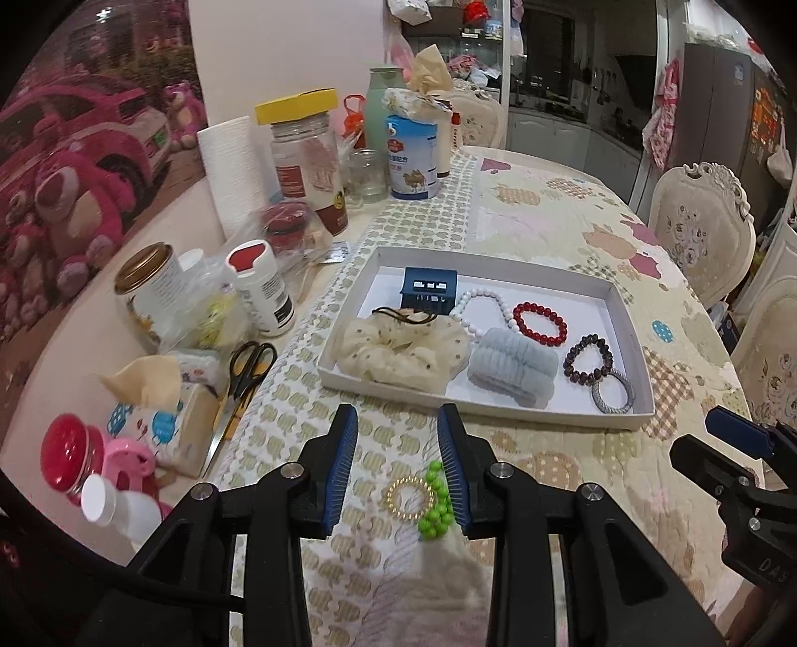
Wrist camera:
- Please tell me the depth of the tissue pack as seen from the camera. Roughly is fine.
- ~22 centimeters
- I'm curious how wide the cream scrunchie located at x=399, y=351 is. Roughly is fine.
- ~13 centimeters
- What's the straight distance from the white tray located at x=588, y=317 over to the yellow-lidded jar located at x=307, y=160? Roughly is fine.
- ~45 centimeters
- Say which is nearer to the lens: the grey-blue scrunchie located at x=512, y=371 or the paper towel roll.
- the grey-blue scrunchie
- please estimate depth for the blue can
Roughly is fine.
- ~51 centimeters
